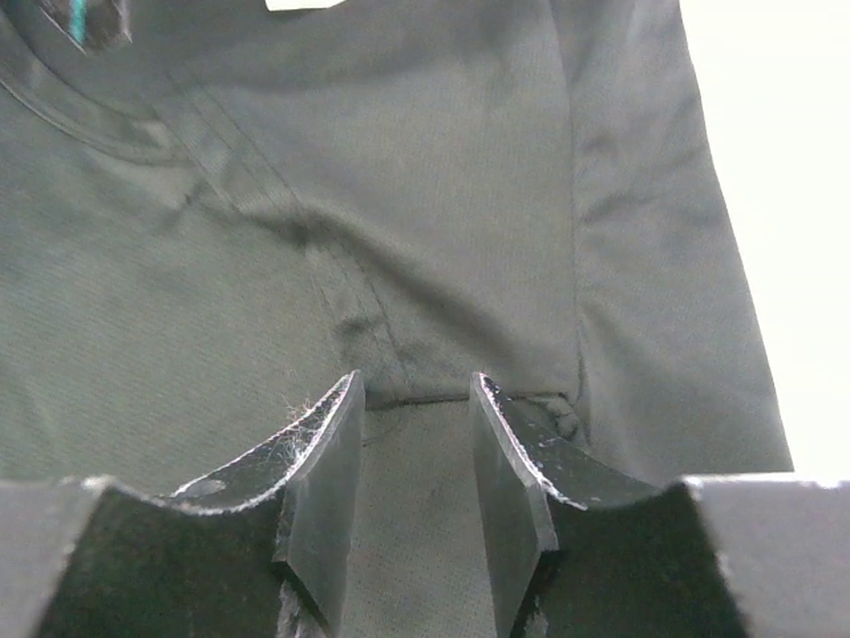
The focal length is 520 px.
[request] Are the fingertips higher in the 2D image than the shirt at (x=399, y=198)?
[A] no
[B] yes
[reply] [A]
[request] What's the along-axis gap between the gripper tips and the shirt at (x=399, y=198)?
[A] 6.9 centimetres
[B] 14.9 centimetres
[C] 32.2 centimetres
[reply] [A]
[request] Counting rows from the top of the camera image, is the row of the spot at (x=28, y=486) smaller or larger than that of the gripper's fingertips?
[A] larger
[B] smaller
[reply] [A]
